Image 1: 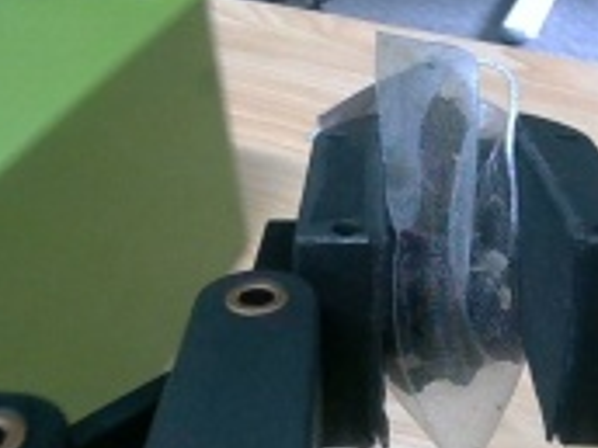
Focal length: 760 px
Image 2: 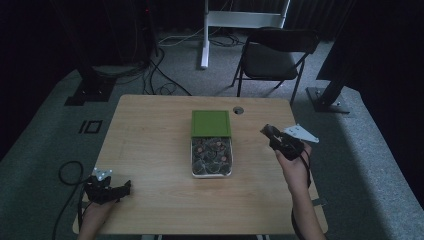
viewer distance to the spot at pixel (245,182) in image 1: 0.375 metres
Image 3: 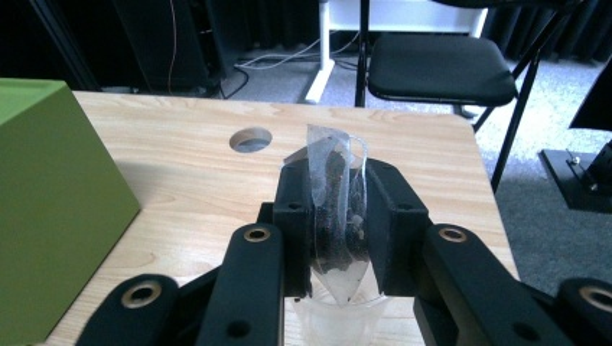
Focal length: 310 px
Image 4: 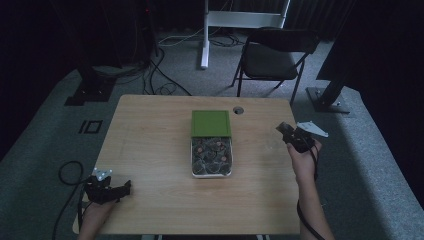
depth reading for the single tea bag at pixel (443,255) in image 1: 0.090 metres
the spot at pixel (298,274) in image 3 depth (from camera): 0.081 metres
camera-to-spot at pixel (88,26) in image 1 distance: 0.249 metres
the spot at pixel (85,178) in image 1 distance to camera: 0.222 metres
